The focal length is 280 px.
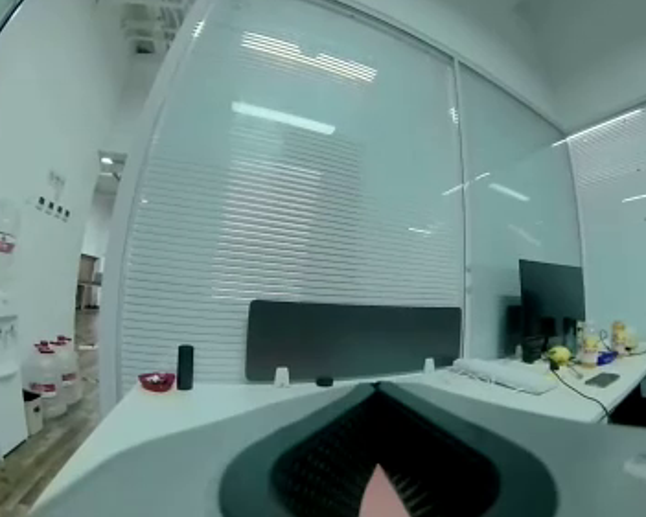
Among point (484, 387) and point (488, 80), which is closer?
point (484, 387)

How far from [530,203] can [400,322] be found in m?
1.123

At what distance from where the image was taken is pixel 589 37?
1.222 m

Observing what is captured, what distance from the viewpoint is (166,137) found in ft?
2.565

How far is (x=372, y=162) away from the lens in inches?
39.09

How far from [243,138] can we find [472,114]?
113.7cm

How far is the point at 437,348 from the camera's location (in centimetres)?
96.6

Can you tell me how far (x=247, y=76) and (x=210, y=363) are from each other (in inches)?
37.19

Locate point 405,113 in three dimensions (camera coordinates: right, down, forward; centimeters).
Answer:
(34.1, -62.7, 106.8)

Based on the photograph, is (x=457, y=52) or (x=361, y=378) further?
(x=457, y=52)

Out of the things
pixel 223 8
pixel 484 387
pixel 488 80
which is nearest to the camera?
pixel 484 387

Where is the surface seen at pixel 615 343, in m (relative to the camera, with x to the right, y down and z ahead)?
(1.307, 0.410, 0.828)

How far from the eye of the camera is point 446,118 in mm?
1143

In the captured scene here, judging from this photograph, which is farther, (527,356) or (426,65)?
(426,65)

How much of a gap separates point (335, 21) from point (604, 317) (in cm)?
234.8

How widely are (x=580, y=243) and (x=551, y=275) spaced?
858 mm

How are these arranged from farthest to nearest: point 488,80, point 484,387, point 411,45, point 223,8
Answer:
point 488,80, point 411,45, point 223,8, point 484,387

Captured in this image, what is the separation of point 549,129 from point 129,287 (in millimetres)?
2492

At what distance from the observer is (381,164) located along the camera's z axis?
1.005 m

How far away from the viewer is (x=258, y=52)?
89.1 cm

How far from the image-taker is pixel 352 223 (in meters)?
0.944

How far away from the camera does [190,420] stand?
20.65 inches

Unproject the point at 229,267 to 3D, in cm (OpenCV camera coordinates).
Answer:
(-27.7, 2.8, 81.5)
